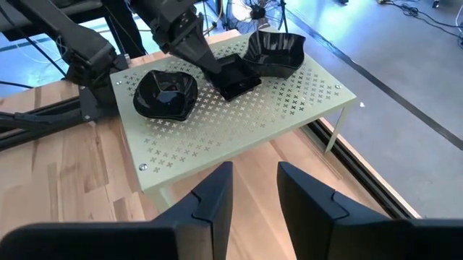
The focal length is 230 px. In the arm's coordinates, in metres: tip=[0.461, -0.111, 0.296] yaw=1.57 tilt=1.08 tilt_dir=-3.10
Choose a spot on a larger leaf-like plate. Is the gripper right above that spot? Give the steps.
Larger leaf-like plate: at (275, 50)
Going straight down, the gripper lands: below the image
Error right in the image ≈ 0.045 m
Error up in the image ≈ 0.292 m
Image right, in the arm's axes = (cos(yaw), sin(yaw)) = (cos(1.57), sin(1.57)) = (0.001, 1.000)
Image up, in the arm's axes = (-sin(yaw), cos(yaw)) = (-1.000, 0.001)
Move = error right · image right + error up · image up = 0.045 · (0.001, 1.000) + 0.292 · (-1.000, 0.001) = (-0.292, 0.045) m
Goal = tip + move = (0.461, -0.111) + (-0.292, 0.045) = (0.169, -0.066) m
Length of the move = √((-0.292)² + 0.045²) = 0.295 m
Lined up (within 0.02 m)? 0.295 ≥ 0.02, so no
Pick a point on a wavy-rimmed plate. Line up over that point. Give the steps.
Wavy-rimmed plate: at (168, 94)
Going straight down, the gripper lands: below the image
Error right in the image ≈ -0.114 m
Error up in the image ≈ 0.194 m
Image right, in the arm's axes = (cos(yaw), sin(yaw)) = (cos(1.57), sin(1.57)) = (0.001, 1.000)
Image up, in the arm's axes = (-sin(yaw), cos(yaw)) = (-1.000, 0.001)
Move = error right · image right + error up · image up = -0.114 · (0.001, 1.000) + 0.194 · (-1.000, 0.001) = (-0.194, -0.114) m
Goal = tip + move = (0.461, -0.111) + (-0.194, -0.114) = (0.267, -0.225) m
Length of the move = √((-0.194)² + (-0.114)²) = 0.225 m
Lined up before the move (within 0.02 m)? 0.225 ≥ 0.02, so no
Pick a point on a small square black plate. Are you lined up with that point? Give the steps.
Small square black plate: at (236, 76)
Going straight down, the gripper lands: below the image
Error right in the image ≈ -0.020 m
Error up in the image ≈ 0.231 m
Image right, in the arm's axes = (cos(yaw), sin(yaw)) = (cos(1.57), sin(1.57)) = (0.001, 1.000)
Image up, in the arm's axes = (-sin(yaw), cos(yaw)) = (-1.000, 0.001)
Move = error right · image right + error up · image up = -0.020 · (0.001, 1.000) + 0.231 · (-1.000, 0.001) = (-0.231, -0.020) m
Goal = tip + move = (0.461, -0.111) + (-0.231, -0.020) = (0.230, -0.131) m
Length of the move = √((-0.231)² + (-0.020)²) = 0.232 m
Lined up (within 0.02 m)? 0.232 ≥ 0.02, so no
